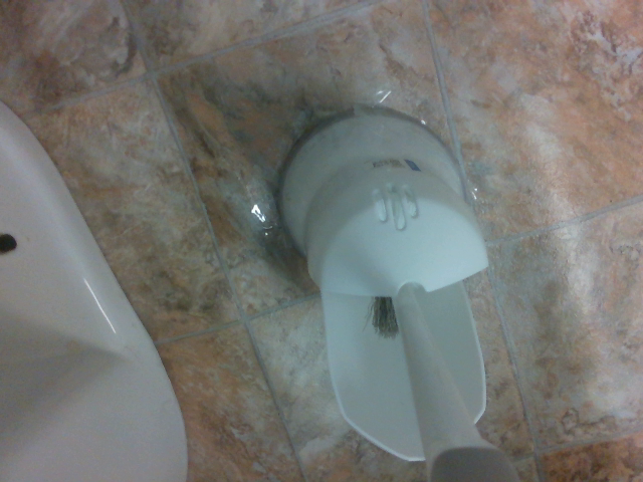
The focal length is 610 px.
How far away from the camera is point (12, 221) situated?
0.438 metres

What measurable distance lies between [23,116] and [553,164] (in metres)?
0.380

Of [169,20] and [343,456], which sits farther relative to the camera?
[343,456]

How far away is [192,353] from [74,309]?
0.096 m

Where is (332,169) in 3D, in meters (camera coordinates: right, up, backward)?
(0.005, 0.040, -0.372)

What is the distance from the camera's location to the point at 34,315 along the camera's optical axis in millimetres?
459

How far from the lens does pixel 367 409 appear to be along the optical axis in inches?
13.55

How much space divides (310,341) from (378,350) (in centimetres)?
13.5

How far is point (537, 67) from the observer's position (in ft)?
1.401

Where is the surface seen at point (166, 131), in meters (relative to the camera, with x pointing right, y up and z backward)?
(-0.113, 0.074, -0.439)

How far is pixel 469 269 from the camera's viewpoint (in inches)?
11.41

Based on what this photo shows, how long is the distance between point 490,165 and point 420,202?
0.176 meters

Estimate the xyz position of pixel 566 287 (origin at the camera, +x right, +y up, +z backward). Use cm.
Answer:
(18.8, -4.1, -47.7)

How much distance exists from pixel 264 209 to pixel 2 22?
217 mm

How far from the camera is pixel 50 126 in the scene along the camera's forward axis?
43.7cm

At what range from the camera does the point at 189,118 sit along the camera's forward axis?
436mm

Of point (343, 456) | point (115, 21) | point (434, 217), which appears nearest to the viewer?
point (434, 217)

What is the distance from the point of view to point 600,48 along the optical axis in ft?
1.393

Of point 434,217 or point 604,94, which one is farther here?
point 604,94

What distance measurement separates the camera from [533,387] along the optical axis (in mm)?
504

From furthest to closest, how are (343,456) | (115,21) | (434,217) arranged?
(343,456) > (115,21) > (434,217)

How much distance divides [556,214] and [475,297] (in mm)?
87

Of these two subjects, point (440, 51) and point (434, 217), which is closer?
point (434, 217)
